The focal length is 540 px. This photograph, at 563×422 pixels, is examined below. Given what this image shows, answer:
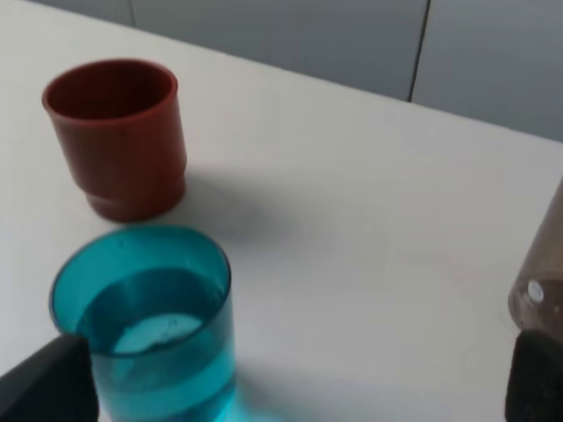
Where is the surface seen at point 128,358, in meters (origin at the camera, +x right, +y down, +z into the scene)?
(-0.054, 0.052, 0.192)

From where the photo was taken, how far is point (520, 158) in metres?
0.417

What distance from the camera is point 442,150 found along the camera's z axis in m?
0.423

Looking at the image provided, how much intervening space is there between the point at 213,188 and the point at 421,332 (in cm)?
17.7

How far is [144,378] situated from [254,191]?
207mm

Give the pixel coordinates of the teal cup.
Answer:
(144, 326)

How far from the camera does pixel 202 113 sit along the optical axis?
0.462m

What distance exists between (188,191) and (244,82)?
153 millimetres

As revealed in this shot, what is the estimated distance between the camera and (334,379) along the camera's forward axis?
0.284 m

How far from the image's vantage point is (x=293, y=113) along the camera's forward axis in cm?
46.2

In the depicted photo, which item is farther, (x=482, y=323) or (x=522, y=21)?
(x=522, y=21)

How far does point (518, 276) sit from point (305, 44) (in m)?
0.408

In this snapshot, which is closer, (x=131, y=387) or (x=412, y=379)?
(x=131, y=387)

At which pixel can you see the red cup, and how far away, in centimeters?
(118, 134), 31.3 centimeters

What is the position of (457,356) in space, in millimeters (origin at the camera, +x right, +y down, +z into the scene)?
(96, 79, 295)

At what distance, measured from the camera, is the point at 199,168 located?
0.410 metres

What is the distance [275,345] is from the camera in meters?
0.299

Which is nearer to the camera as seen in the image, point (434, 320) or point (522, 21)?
point (434, 320)

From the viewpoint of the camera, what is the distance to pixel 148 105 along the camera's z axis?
1.224ft
